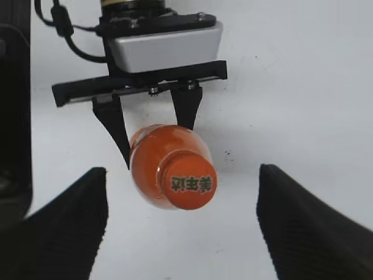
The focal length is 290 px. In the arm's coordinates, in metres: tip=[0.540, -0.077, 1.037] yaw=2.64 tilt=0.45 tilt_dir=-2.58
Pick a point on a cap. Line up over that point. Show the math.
Cap: at (187, 180)
Spot straight below the gripper: (169, 174)
Offset right in the picture: about 0.010 m
Offset up in the picture: about -0.003 m
Picture right, in the arm's axes = (cos(yaw), sin(yaw)) = (cos(2.64), sin(2.64)) = (-0.877, 0.481)
Picture up, in the arm's axes = (-sin(yaw), cos(yaw)) = (-0.481, -0.877)
Move = offset right * picture right + offset up * picture up = 0.010 * (-0.877, 0.481) + (-0.003) * (-0.481, -0.877) = (-0.007, 0.007) m
Target = tip + move = (0.540, -0.077) + (-0.007, 0.007) = (0.533, -0.070) m
Length of the move = sqrt((-0.007)^2 + 0.007^2) = 0.010 m
Lined up before the move (within 0.02 m)? 0.010 < 0.02, so yes
